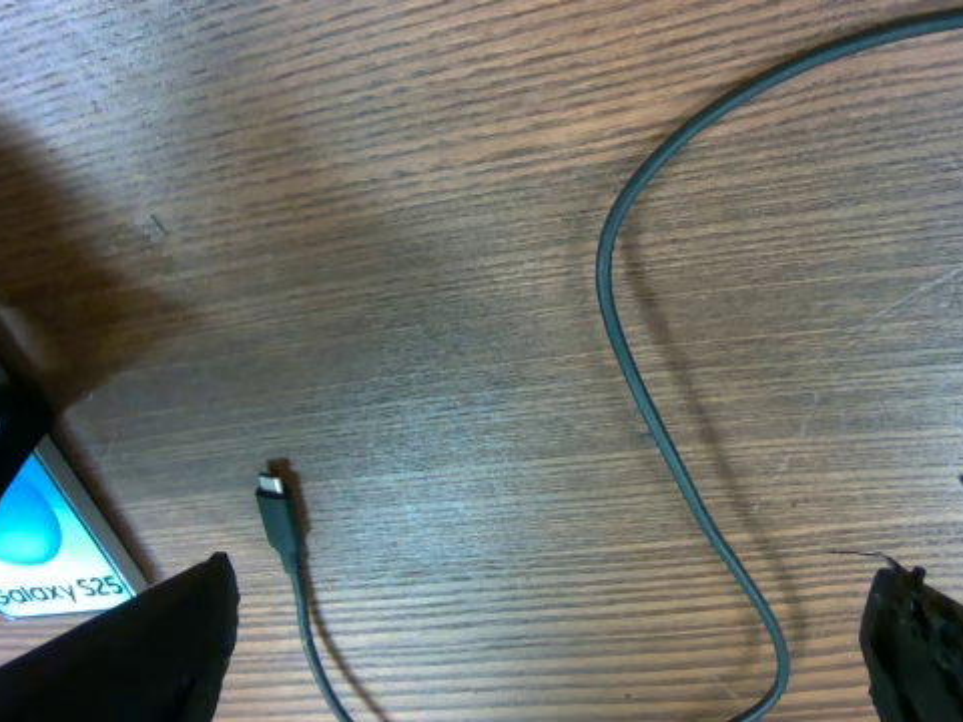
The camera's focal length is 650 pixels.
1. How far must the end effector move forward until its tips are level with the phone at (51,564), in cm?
11.0 centimetres
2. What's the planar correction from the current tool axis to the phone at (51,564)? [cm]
left 18.3 centimetres and down 9.5 centimetres
